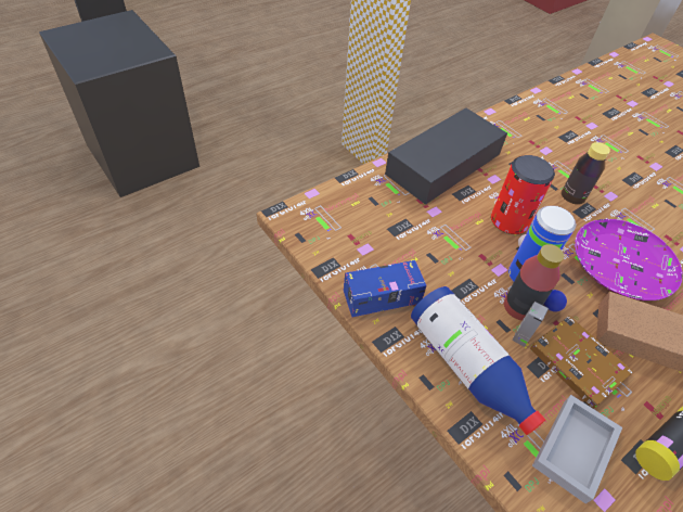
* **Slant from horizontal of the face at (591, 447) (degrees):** 0
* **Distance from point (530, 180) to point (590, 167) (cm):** 16.3
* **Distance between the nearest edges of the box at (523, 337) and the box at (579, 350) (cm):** 0.7
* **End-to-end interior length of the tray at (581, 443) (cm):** 8.9
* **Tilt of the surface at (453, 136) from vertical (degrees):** 90
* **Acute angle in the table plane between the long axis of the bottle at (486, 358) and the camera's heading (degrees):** 36
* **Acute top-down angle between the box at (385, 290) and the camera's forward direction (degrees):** 71
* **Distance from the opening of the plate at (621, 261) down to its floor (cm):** 1.6
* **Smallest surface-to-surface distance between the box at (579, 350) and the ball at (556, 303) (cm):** 1.2
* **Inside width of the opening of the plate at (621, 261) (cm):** 16.3
